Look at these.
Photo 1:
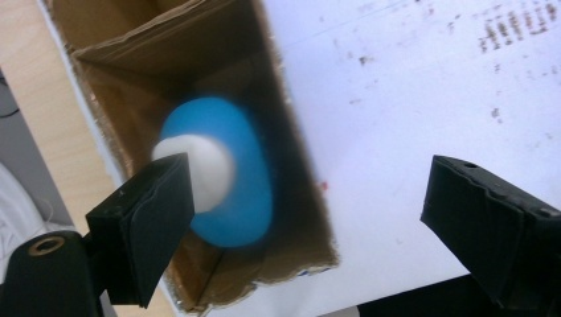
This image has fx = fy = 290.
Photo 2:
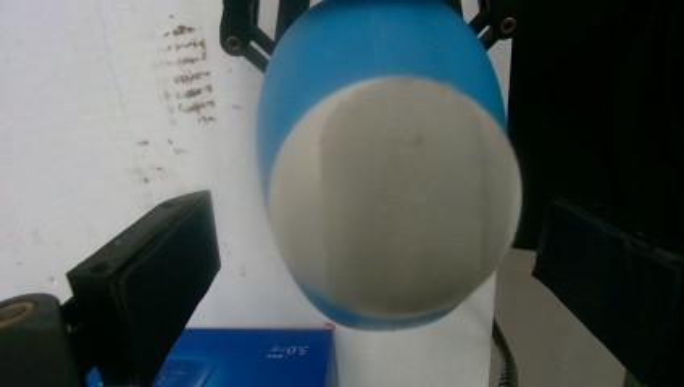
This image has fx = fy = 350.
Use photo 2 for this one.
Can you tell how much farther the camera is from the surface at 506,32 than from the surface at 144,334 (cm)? ~4.0cm.
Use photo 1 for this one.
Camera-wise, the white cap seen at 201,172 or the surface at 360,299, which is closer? The white cap seen at 201,172.
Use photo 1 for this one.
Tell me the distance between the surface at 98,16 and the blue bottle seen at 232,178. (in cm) ~13.8cm.
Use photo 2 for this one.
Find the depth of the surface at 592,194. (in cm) ~36.4cm.
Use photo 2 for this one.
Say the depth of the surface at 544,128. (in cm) ~36.1cm.
